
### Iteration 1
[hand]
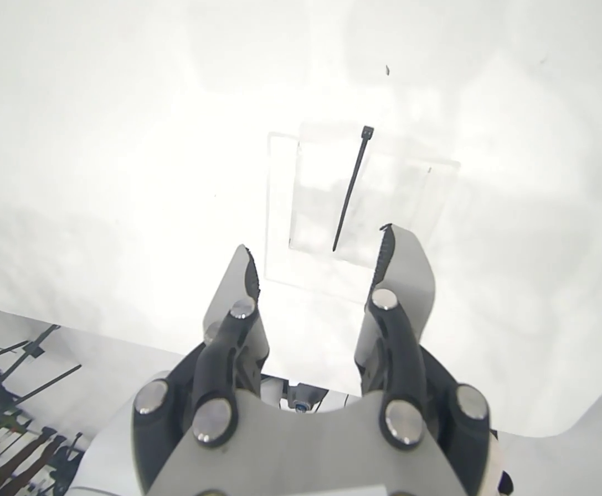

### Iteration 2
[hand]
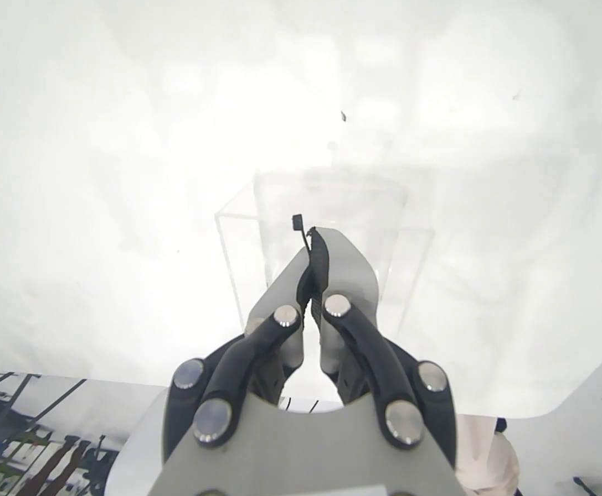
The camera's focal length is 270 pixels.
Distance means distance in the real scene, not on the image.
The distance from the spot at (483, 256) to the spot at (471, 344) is 8.9 centimeters.
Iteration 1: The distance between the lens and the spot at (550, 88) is 11.5 centimeters.
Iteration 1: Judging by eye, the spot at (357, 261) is 18.9 centimeters from the camera.
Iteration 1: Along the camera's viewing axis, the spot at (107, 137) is 20.3 centimeters out.
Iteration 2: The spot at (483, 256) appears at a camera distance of 14.3 centimeters.
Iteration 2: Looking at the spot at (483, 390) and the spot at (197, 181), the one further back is the spot at (483, 390).
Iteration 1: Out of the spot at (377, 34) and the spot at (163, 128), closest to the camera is the spot at (377, 34).
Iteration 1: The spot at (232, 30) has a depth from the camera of 14.5 centimeters.
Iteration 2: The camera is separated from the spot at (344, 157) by 12.5 centimeters.
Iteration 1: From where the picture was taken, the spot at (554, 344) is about 17.2 centimeters away.
